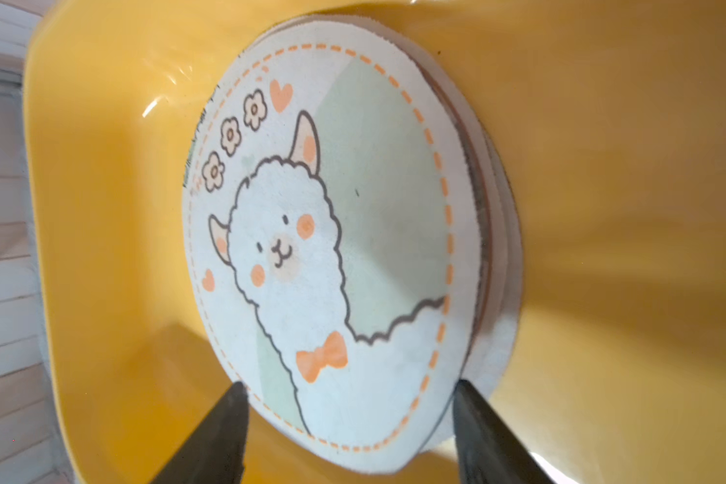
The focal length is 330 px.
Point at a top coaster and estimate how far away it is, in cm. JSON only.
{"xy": [334, 226], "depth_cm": 13.1}
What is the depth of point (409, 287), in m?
0.112
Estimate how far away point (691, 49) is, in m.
0.083
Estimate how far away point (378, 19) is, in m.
0.130
